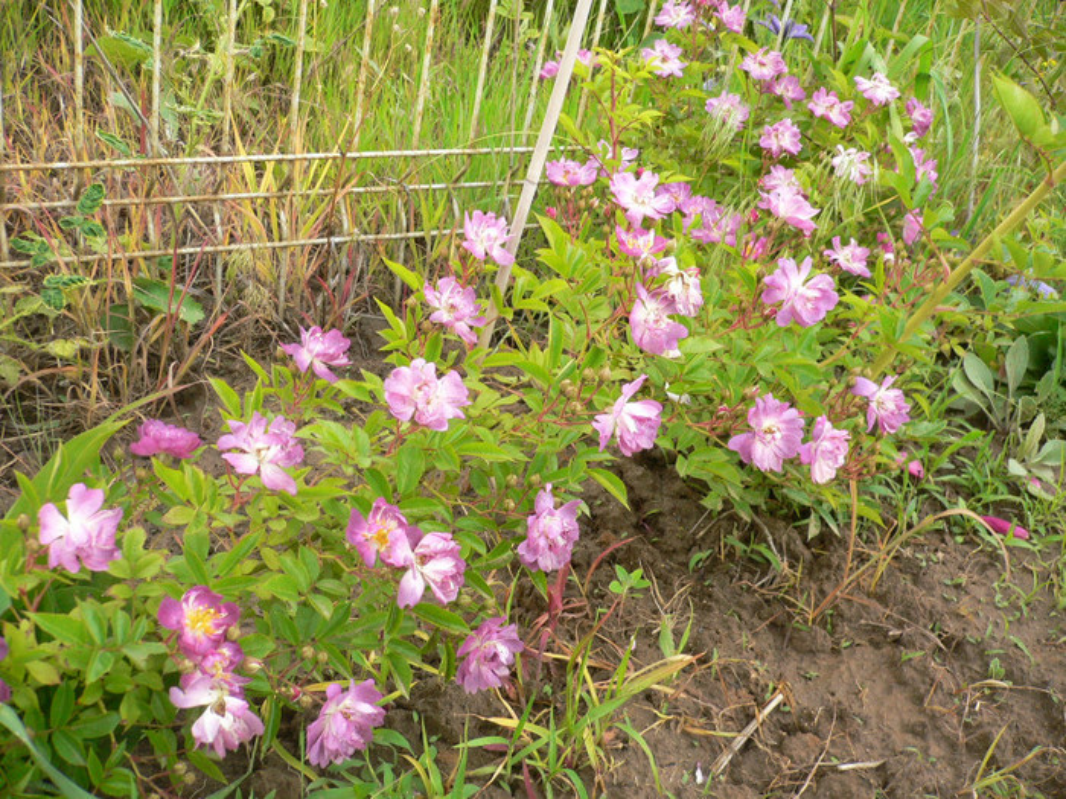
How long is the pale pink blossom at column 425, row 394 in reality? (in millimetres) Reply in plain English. Taking its longest dimension, the pale pink blossom at column 425, row 394 measures about 41 mm.
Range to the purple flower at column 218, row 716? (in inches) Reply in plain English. The purple flower at column 218, row 716 has a depth from the camera of 24.0 in.
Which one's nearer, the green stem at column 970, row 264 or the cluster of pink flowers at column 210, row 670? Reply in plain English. Of the green stem at column 970, row 264 and the cluster of pink flowers at column 210, row 670, the shallower in depth is the cluster of pink flowers.
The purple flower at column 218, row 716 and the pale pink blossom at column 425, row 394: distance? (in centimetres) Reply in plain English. Taking depth into account, the purple flower at column 218, row 716 and the pale pink blossom at column 425, row 394 are 17.2 cm apart.
